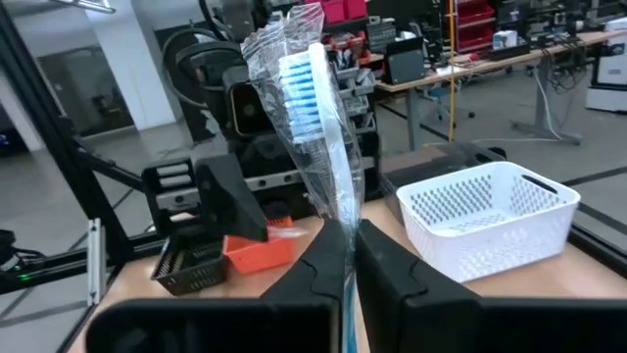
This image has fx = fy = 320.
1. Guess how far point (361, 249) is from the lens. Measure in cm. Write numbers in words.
nine centimetres
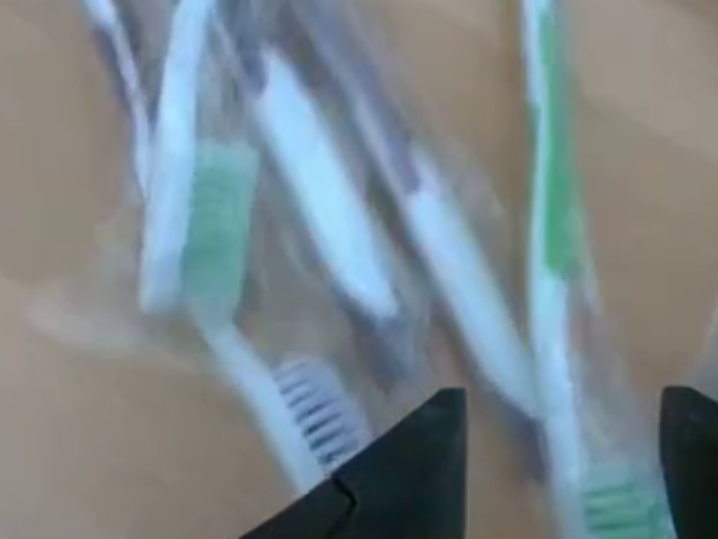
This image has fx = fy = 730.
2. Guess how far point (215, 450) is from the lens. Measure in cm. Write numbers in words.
thirteen centimetres
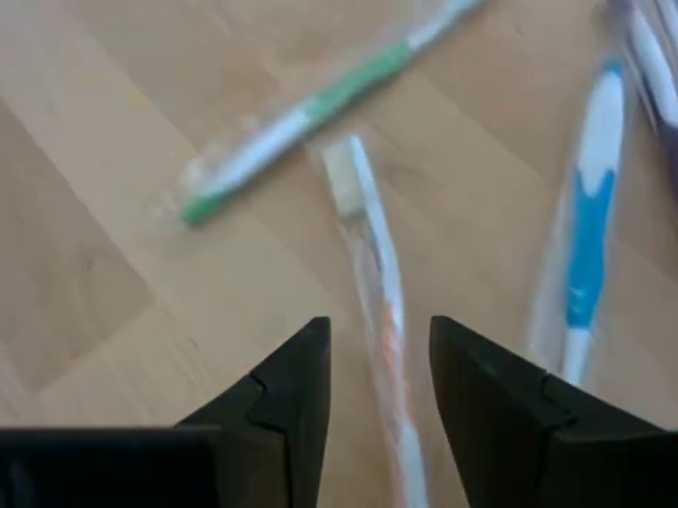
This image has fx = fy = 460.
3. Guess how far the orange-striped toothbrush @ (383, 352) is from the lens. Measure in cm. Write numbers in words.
fifteen centimetres
